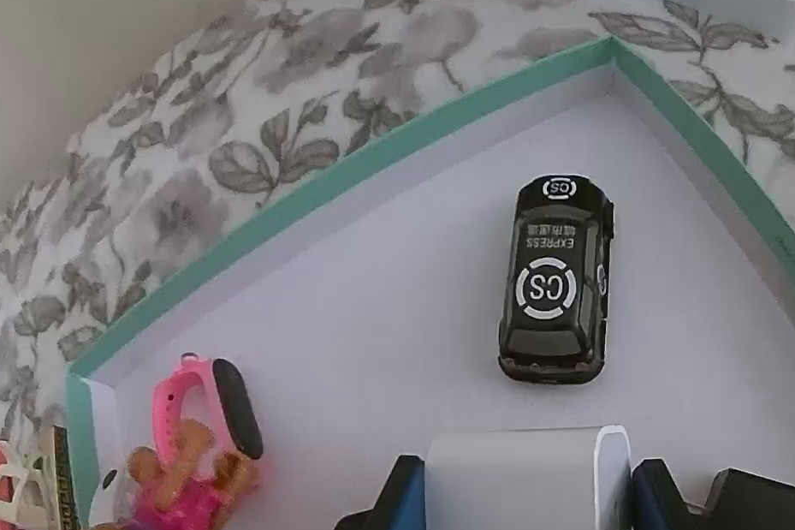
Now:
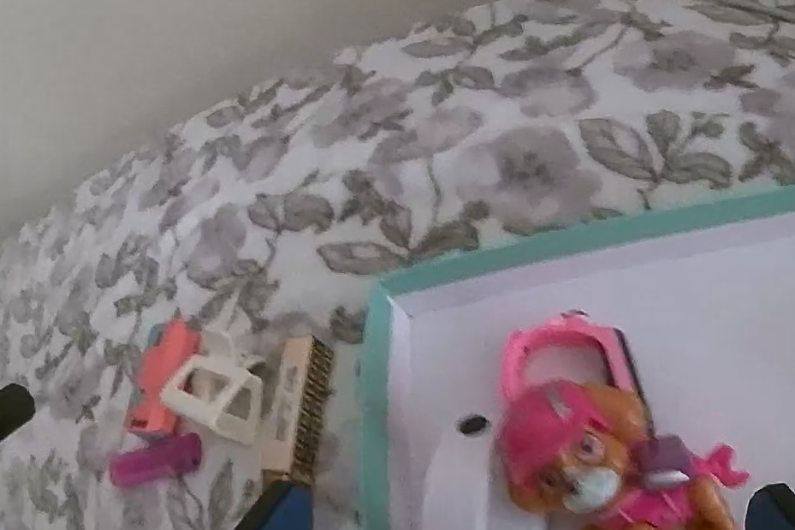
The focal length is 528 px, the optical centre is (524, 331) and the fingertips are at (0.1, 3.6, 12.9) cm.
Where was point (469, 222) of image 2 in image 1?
[139, 284]
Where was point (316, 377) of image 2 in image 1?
[64, 459]
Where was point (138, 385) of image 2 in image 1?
out of view
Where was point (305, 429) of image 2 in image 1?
[68, 505]
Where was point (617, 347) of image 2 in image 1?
[212, 379]
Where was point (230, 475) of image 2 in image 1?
out of view
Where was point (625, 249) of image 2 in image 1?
[225, 277]
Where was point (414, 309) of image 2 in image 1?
[112, 380]
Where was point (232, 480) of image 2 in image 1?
out of view
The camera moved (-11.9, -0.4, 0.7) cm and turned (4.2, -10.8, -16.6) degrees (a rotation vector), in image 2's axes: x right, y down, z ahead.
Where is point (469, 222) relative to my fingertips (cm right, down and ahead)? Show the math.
Same point in image 1: (139, 284)
Lens distortion: too large to triangulate
Estimated depth: about 25.7 cm
Right of the camera: about -2.8 cm
Down from the camera: about -5.4 cm
From the fingertips = (right, down, depth) - fingertips = (-2.8, -5.4, 25.7) - (0.1, 3.6, 12.9) = (-2.9, -9.0, 12.8) cm
Between the fingers? no
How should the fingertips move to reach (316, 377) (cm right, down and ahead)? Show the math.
Same point in image 1: (64, 459)
Lens distortion: too large to triangulate
Estimated depth: about 22.9 cm
Right of the camera: about -9.6 cm
Down from the camera: about 2.1 cm
From the fingertips = (right, down, depth) - fingertips = (-9.6, 2.1, 22.9) - (0.1, 3.6, 12.9) = (-9.7, -1.5, 10.0) cm
Between the fingers? no
